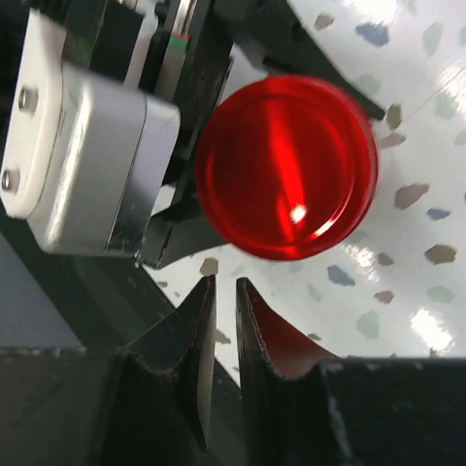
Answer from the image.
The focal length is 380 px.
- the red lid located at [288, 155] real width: 2.4 in
